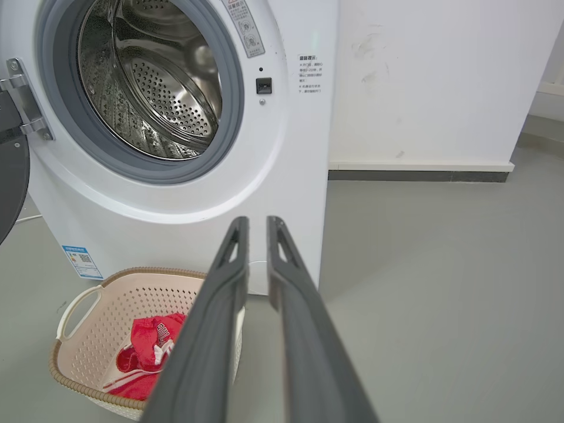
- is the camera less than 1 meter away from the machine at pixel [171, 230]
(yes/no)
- Yes.
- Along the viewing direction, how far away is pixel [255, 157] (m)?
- It's about 0.485 meters away.
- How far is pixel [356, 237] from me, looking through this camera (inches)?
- About 35.1 inches from the camera.
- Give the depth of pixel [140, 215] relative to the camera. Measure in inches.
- It's about 22.4 inches away.
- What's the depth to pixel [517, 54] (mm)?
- Maybe 880 millimeters.
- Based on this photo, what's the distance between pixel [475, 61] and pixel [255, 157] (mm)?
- It comes to 822 millimeters.
